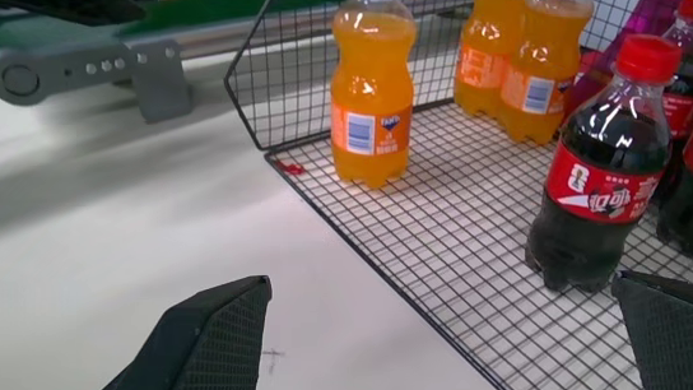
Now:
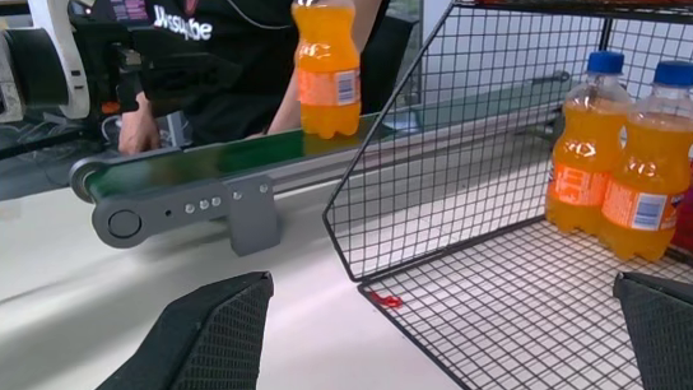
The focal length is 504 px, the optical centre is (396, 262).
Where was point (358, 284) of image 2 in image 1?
[265, 153]
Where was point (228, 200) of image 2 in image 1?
[132, 63]
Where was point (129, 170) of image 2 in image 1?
[26, 25]
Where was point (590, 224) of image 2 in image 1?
[492, 108]
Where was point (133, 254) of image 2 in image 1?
[34, 113]
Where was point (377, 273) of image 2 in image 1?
[284, 143]
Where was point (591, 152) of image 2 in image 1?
[496, 35]
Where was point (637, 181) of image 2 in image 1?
[530, 65]
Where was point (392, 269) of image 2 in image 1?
[300, 140]
